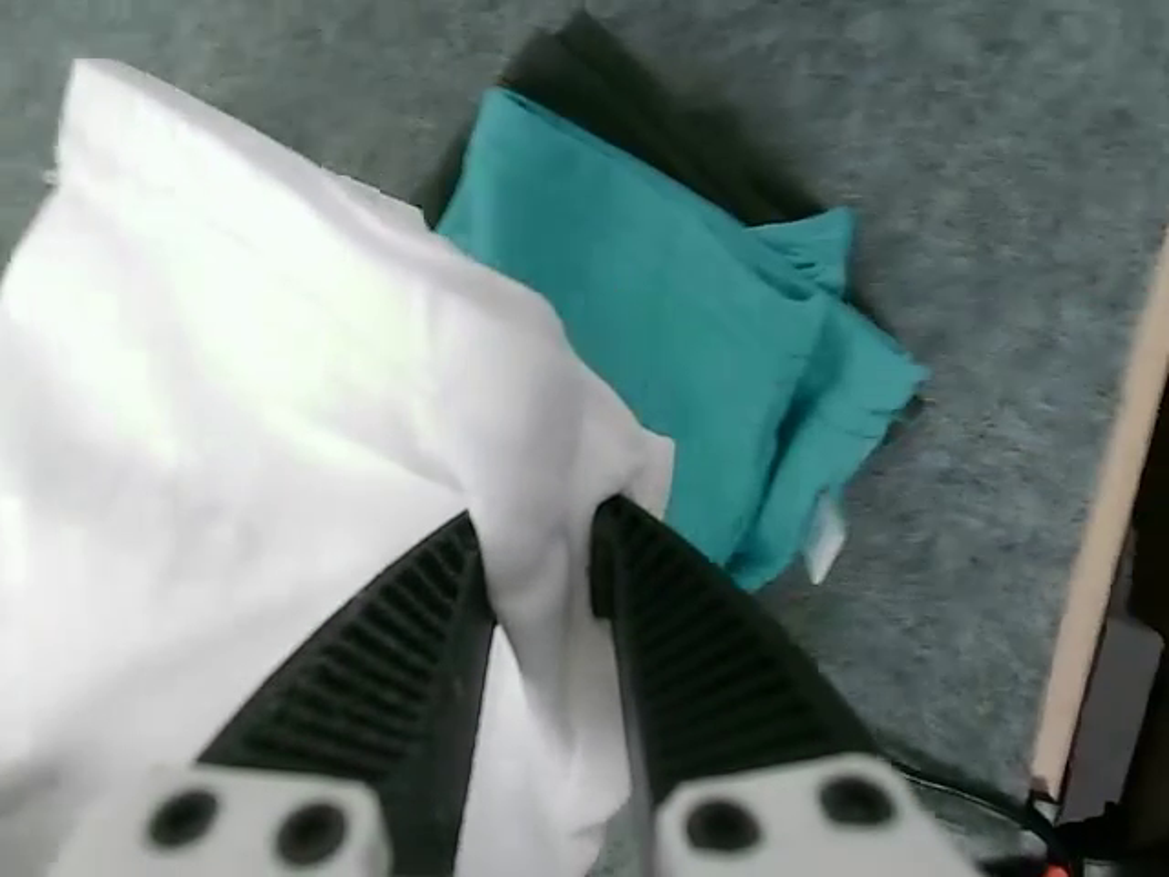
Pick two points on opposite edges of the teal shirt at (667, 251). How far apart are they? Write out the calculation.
Physical size ≈ 13.3 cm
Edges: (563, 119), (847, 479)
Size in pixels = √((847 − 563)² + (479 − 119)²) = 459 px
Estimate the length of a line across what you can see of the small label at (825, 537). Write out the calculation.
Physical size ≈ 2.7 cm
Edges: (813, 583), (835, 500)
Size in pixels = √((835 − 813)² + (583 − 500)²) = 86 px
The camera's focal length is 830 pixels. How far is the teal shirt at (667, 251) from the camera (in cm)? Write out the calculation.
Depth = focal length × physical size ÷ size in pixels = 830 × 13.3 ÷ 459 = 24.1 cm
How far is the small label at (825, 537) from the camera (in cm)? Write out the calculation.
Depth = focal length × physical size ÷ size in pixels = 830 × 2.7 ÷ 86 = 26.1 cm
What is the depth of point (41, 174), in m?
0.321
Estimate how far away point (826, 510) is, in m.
0.247
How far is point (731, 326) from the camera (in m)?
0.236
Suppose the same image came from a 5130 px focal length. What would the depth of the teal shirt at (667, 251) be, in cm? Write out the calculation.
Depth = focal length × physical size ÷ size in pixels = 5130 × 13.3 ÷ 459 = 148.6 cm
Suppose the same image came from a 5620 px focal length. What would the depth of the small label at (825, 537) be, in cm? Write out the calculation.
Depth = focal length × physical size ÷ size in pixels = 5620 × 2.7 ÷ 86 = 176.4 cm
